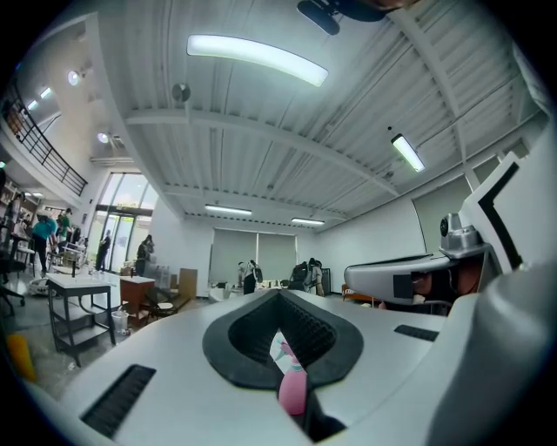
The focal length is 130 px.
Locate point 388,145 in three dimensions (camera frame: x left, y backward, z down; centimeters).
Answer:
(-183.5, -161.6, -131.1)

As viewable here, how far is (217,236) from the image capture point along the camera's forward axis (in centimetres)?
473.6

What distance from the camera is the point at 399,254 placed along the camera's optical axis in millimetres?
2804

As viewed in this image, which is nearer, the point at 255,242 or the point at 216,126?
the point at 216,126

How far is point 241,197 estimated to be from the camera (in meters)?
3.246

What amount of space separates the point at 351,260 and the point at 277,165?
3989 millimetres

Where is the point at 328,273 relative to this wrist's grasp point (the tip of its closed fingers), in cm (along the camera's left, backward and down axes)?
(-197.9, -475.1, 196.7)

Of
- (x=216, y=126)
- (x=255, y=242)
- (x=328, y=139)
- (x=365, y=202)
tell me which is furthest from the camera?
(x=255, y=242)

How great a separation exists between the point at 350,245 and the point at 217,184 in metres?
4.587

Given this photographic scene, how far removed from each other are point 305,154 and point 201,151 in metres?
1.748

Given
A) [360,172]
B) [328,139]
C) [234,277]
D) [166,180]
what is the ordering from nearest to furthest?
[328,139] → [360,172] → [166,180] → [234,277]

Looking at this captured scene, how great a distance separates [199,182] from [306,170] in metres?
2.249

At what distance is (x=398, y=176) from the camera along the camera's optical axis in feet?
7.629

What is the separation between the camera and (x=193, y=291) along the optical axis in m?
3.719

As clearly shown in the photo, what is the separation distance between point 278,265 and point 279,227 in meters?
1.631

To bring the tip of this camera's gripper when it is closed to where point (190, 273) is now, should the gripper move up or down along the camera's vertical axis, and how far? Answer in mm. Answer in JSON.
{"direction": "down", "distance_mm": 1648}

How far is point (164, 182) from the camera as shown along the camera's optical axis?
2415 millimetres

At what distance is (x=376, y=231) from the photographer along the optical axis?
3543mm

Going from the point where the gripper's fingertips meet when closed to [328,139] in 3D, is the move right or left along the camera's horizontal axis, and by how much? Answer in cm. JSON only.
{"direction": "right", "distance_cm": 74.9}

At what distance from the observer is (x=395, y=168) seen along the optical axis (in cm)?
183.2

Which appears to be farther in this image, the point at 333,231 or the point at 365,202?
the point at 333,231

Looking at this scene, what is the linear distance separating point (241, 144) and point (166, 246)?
4.301 meters

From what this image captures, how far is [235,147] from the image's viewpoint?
1.882 m

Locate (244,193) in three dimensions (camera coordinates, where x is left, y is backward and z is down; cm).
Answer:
(85.6, -323.4, -75.2)

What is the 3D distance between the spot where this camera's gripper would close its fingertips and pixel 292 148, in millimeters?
2218

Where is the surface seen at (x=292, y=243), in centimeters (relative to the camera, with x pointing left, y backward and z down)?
(-65.1, -595.7, 92.6)

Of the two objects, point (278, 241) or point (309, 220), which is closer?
point (309, 220)
